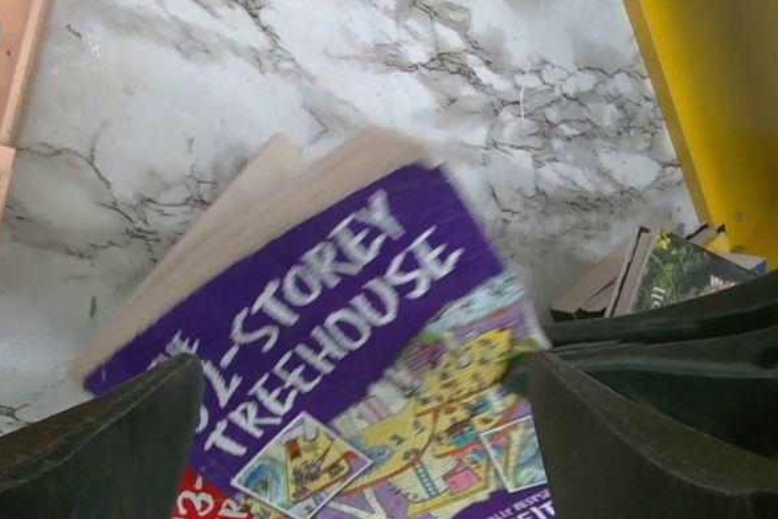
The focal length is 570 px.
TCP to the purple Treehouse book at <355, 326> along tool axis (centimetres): 3.1
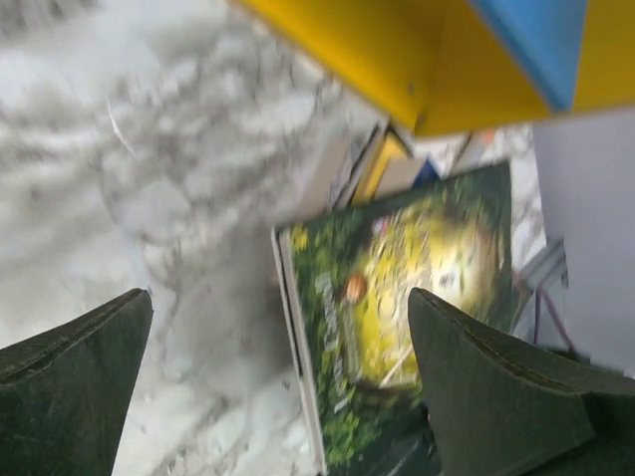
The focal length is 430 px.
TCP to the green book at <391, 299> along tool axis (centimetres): 6.4
